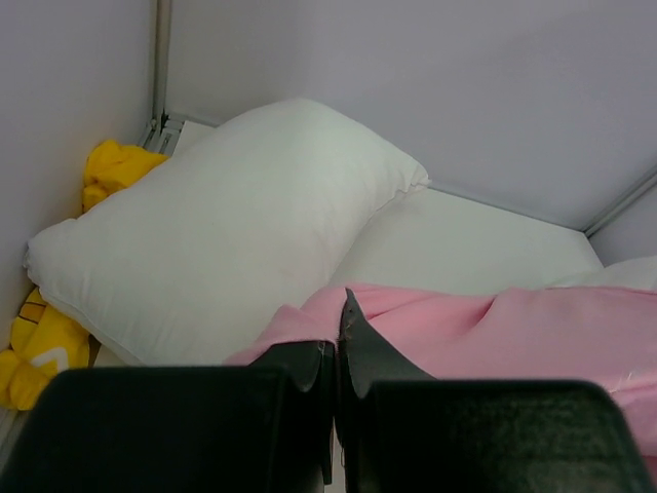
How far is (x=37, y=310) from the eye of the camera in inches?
18.16

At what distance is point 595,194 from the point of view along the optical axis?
3.549 feet

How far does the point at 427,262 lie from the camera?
83.5 cm

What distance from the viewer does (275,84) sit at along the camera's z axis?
83.8 cm

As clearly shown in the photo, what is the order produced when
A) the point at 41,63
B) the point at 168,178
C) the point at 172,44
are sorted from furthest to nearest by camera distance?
the point at 172,44, the point at 168,178, the point at 41,63

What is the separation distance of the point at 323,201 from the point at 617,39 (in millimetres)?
710

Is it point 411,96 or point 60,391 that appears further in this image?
point 411,96

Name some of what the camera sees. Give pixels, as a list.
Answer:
- pink fabric (493,329)

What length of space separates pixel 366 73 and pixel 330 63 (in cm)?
7.9

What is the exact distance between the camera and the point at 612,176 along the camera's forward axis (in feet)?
3.405

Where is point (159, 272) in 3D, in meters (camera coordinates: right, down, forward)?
(-0.185, 0.027, 0.425)

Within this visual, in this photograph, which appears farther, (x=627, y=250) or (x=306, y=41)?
(x=627, y=250)

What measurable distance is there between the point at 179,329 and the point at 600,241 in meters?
1.199

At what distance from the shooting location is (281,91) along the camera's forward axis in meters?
0.850

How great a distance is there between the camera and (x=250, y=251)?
46.3 centimetres

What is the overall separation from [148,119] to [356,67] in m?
0.453

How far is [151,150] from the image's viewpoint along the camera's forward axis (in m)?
0.819

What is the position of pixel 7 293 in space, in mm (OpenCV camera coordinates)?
(-353, 50, 429)
